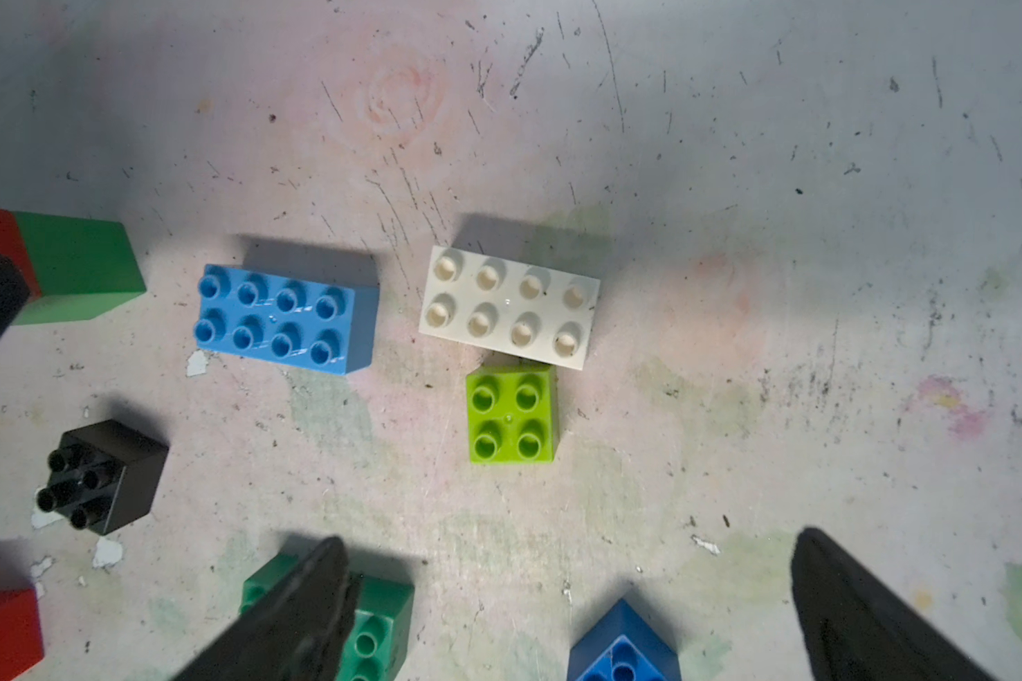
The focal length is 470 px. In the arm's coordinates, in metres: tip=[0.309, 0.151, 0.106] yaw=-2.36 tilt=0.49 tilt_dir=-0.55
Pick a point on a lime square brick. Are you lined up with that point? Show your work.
Lime square brick: at (510, 393)
Where the gripper would land: (594, 420)
Gap right in the image: about -0.030 m
Gap up in the image: about 0.013 m
Image right, in the arm's axes = (cos(yaw), sin(yaw)) = (cos(-2.36), sin(-2.36)) = (-0.710, -0.704)
Image up, in the arm's axes = (-sin(yaw), cos(yaw)) = (0.704, -0.710)
Move = gap right * image right + gap up * image up = -0.030 * (-0.710, -0.704) + 0.013 * (0.704, -0.710) = (0.030, 0.012) m
New position = tip + move = (0.309, 0.151) + (0.030, 0.012) = (0.339, 0.163) m
Distance to move = sqrt(0.030^2 + 0.012^2) = 0.032 m
Lined up (within 0.02 m)? 0.032 >= 0.02, so no
